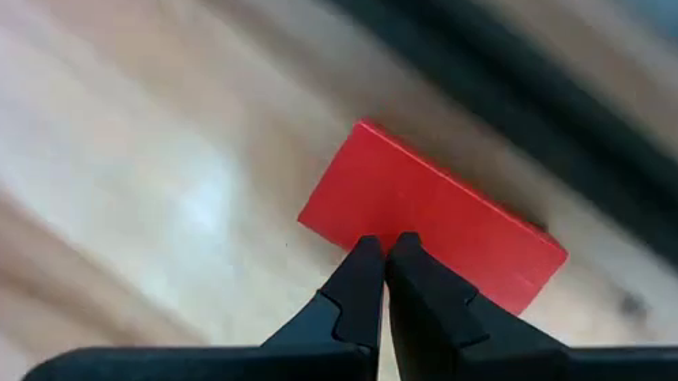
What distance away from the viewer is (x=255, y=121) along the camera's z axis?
12.3cm

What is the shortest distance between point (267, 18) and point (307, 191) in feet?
0.15

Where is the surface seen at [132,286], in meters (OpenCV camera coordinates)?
(-0.065, 0.030, 0.141)

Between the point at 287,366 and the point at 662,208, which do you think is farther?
the point at 662,208

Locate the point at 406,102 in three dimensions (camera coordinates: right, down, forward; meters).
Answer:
(0.018, -0.023, 0.116)

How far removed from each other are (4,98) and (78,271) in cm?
5.6

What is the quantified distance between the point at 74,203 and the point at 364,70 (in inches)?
3.82

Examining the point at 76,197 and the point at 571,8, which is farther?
the point at 76,197

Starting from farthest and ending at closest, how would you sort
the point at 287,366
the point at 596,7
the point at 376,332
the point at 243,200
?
the point at 243,200
the point at 596,7
the point at 376,332
the point at 287,366

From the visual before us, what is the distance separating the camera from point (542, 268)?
4.25 inches

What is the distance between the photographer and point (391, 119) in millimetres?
117

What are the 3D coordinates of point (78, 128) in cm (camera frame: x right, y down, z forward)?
(-7.6, -1.8, 13.1)

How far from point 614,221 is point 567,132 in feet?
0.09

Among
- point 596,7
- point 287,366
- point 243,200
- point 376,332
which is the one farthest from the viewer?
point 243,200

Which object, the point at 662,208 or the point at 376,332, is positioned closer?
the point at 376,332

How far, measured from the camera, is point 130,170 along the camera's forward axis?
13.2 centimetres

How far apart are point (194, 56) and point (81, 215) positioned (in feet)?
0.20

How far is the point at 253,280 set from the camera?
13.5 centimetres

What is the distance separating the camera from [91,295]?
0.14 metres

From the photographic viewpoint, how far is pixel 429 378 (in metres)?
0.07

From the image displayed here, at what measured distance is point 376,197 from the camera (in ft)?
0.36

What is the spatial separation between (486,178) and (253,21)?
7.4 centimetres

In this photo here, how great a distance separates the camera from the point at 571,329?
0.12 meters
